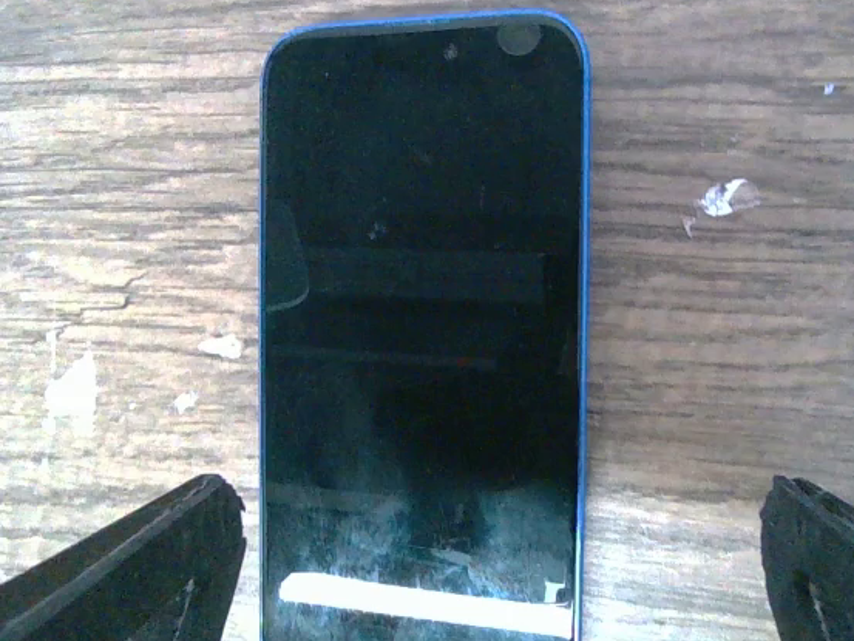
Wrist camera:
The left-right offset of the phone at [427, 139] with respect to the end effector is 1.6 centimetres left.
The axial distance from the jaws to the phone at [427, 139] is 5.7 centimetres.
